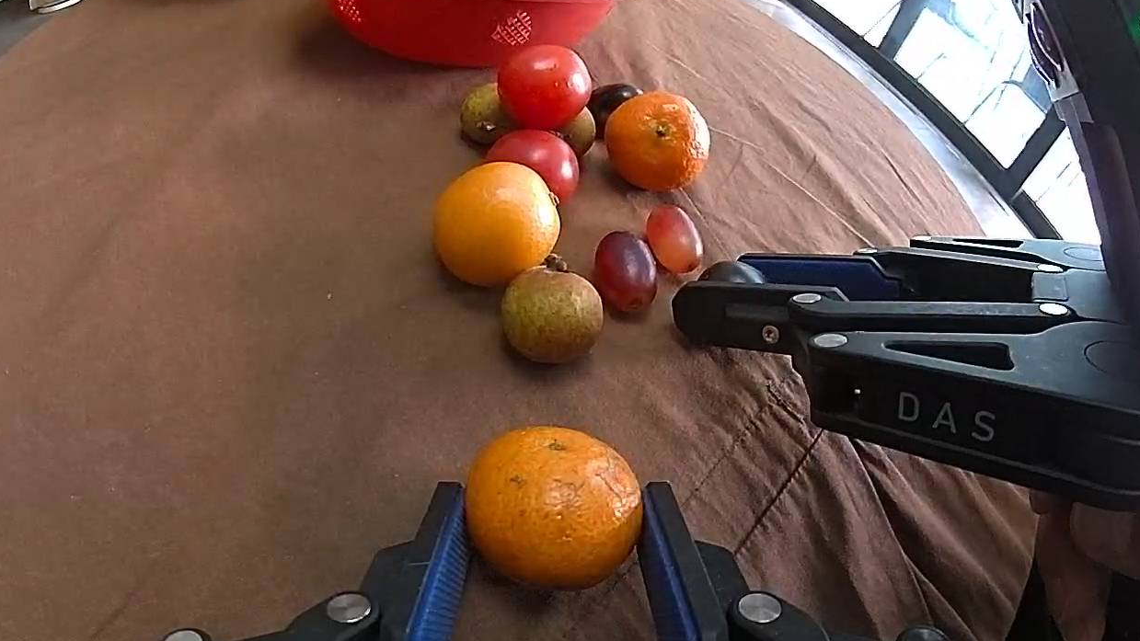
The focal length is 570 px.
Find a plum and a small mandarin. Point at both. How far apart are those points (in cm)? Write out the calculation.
Plum: at (730, 273), depth ≈ 16.3 cm
Small mandarin: at (553, 508), depth ≈ 10.5 cm
Offset in the image plane ≈ 7.5 cm
Depth offset = 16.3 - 10.5 = 5.8 cm
Distance = sqrt(offset in the image plane^2 + depth offset^2) = sqrt(7.5^2 + 5.8^2) = 9.5 cm
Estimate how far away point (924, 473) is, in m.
0.17
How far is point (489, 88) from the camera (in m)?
0.20
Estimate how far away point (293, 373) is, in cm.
14.3
